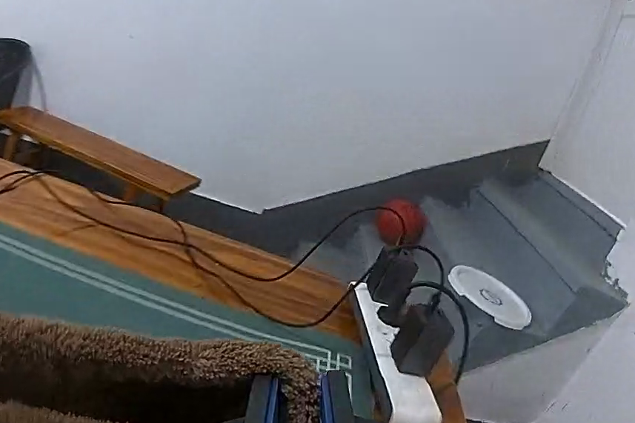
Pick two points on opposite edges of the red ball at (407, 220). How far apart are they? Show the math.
Real span ≈ 22.2 cm
Opposite edges: (376, 224), (425, 219)
Span in the image = sqrt((425 - 376)^2 + (224 - 219)^2) = 49 px
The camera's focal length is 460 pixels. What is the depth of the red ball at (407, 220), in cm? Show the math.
Depth = focal length * real span / span in the image = 460 * 22.2 / 49 = 208.4 cm
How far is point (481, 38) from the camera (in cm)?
176.6
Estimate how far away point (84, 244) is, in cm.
53.7
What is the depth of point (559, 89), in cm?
182.9
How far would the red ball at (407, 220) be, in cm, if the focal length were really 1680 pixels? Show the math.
Depth = focal length * real span / span in the image = 1680 * 22.2 / 49 = 761.1 cm
